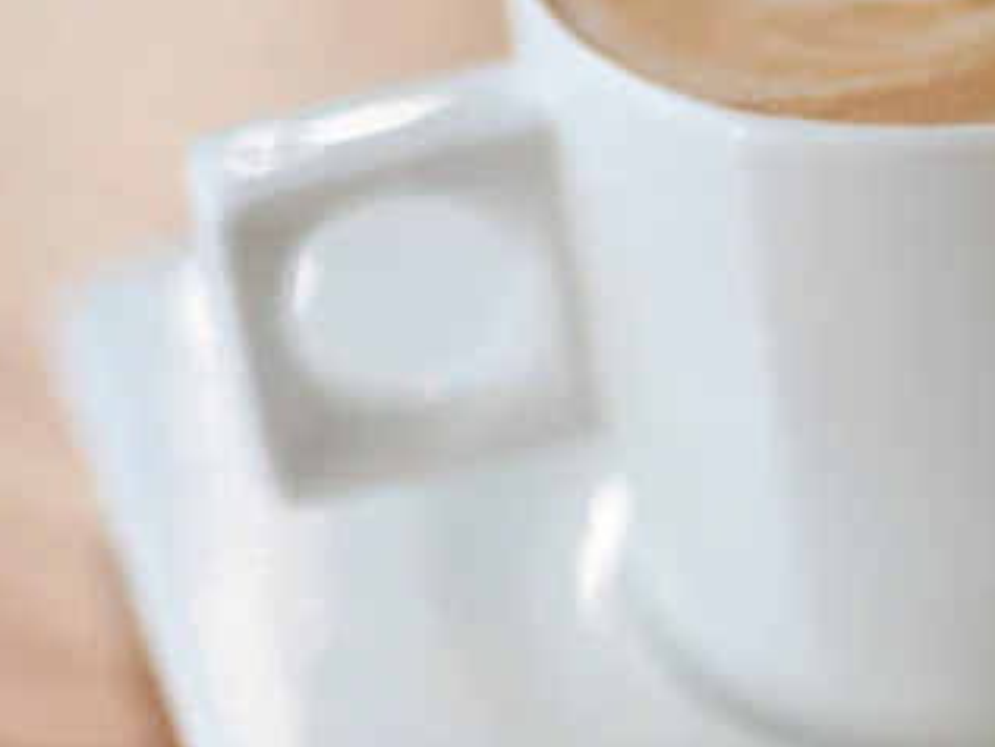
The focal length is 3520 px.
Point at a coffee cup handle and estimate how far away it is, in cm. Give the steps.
Location: (366, 171)
Opposite edges: (360, 102), (429, 471)
Apparent span = √((429 - 360)² + (471 - 102)²) = 375 px
Real span ≈ 3.0 cm
Distance = focal length × real span / apparent span = 3520 × 3.0 / 375 = 28.2 cm
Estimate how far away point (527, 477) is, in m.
0.325
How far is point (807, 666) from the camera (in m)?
0.284
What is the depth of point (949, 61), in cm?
26.9
